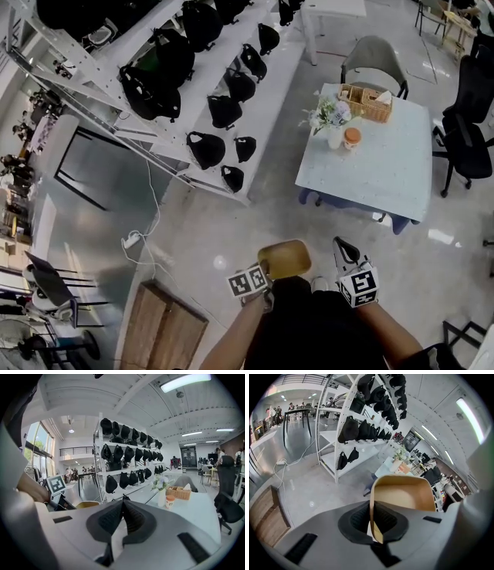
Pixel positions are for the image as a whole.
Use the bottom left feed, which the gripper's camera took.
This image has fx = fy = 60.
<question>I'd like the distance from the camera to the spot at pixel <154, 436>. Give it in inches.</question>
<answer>112.7 inches</answer>
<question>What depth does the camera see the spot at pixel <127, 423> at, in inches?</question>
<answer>71.9 inches</answer>
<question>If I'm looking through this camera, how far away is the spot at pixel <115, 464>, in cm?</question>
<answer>103.6 centimeters</answer>
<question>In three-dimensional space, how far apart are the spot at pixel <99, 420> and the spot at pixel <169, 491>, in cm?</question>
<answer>141.9 centimeters</answer>
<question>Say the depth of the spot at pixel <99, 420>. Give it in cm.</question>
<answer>66.6 centimeters</answer>
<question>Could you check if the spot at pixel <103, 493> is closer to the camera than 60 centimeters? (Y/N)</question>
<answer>N</answer>
